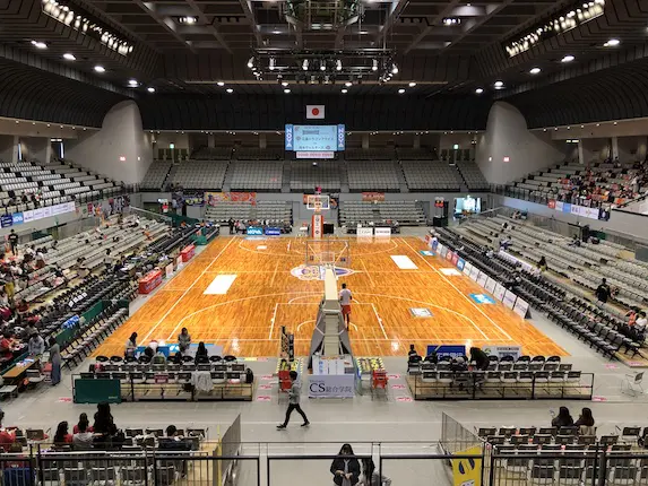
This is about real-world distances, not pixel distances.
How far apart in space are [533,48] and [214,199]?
2948 cm

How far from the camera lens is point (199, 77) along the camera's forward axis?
115ft

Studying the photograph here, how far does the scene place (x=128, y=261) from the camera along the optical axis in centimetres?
2817

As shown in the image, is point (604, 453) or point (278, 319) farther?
point (278, 319)

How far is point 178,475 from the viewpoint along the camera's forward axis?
8.03 m

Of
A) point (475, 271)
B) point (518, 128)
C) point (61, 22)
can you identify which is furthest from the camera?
point (518, 128)

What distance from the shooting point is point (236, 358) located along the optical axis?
16635mm

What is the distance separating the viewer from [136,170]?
47103mm

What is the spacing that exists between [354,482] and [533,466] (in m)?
2.64

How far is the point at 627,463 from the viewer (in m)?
8.30

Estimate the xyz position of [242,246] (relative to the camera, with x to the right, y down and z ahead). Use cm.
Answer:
(-562, 27, 3823)

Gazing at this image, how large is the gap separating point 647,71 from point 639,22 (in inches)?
327

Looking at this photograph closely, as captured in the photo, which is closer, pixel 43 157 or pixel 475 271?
pixel 475 271

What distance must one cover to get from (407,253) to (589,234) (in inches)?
414

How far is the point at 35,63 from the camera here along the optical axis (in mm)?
27446

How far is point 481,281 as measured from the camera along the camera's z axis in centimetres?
2708

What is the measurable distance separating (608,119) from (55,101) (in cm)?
3506

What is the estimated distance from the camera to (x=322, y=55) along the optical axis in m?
21.9

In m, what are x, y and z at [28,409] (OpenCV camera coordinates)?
(-7.13, 4.03, 13.27)

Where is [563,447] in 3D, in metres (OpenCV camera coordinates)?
(3.93, 3.35, 9.20)

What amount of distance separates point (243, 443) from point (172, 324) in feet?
34.3

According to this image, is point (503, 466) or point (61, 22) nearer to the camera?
point (503, 466)

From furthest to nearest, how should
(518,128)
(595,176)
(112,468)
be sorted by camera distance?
(518,128), (595,176), (112,468)
